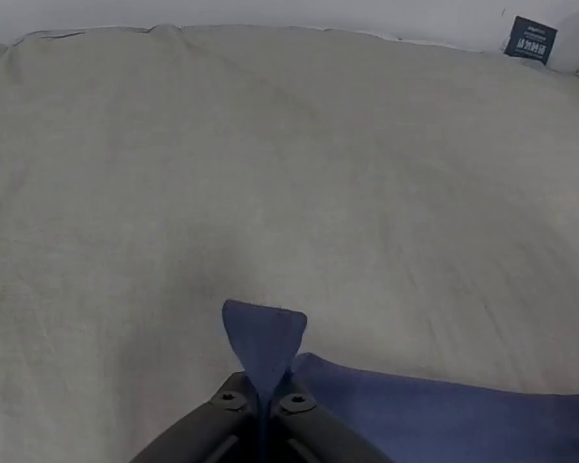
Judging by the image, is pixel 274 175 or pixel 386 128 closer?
pixel 274 175

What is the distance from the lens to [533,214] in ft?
1.170

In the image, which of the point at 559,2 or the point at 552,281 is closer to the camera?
the point at 552,281

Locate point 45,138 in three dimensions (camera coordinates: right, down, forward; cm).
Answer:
(-27.5, -10.3, 34.7)

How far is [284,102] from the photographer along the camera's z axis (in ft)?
1.453

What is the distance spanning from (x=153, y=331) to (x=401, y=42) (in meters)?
0.742

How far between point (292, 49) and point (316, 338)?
0.512 metres

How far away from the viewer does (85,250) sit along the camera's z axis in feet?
0.853

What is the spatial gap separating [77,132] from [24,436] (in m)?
0.320

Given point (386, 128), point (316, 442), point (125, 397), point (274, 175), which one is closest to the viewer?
point (316, 442)

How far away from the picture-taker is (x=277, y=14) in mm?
710

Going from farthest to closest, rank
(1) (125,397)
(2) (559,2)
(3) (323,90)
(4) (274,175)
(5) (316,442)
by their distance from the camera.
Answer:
(2) (559,2)
(3) (323,90)
(4) (274,175)
(1) (125,397)
(5) (316,442)

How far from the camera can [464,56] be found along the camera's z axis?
0.704 meters

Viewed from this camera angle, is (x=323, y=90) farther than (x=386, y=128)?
Yes

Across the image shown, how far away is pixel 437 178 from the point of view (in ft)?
1.227

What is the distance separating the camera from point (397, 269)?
287 mm

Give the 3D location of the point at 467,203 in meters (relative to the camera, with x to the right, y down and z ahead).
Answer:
(0.184, -0.028, 0.353)

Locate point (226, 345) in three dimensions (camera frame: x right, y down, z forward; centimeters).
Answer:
(-4.0, 7.4, 22.9)

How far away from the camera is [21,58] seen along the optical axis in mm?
493

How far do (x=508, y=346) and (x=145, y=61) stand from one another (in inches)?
22.84

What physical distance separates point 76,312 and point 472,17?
1.005 metres

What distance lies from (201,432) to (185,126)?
14.22 inches

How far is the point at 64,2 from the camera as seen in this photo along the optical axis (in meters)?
0.594
